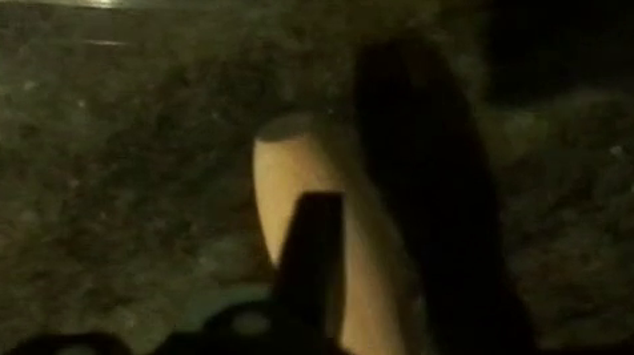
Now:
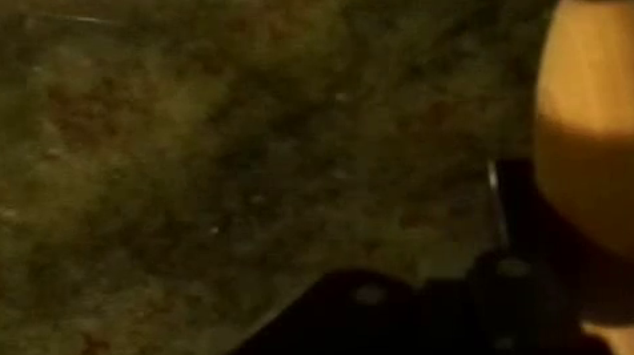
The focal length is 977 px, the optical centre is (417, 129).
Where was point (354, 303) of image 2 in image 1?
on the gripper
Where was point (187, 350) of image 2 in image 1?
out of view
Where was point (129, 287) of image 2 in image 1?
out of view
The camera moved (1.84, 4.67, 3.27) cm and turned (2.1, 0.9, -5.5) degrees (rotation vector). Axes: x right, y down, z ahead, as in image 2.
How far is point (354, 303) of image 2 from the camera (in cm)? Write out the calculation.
Same point in image 1: it moves with the camera, so can't triangulate
Estimated depth ≈ 11.7 cm
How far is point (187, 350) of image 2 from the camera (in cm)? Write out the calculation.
Same point in image 1: out of view, so can't triangulate
Estimated depth ≈ 22.4 cm
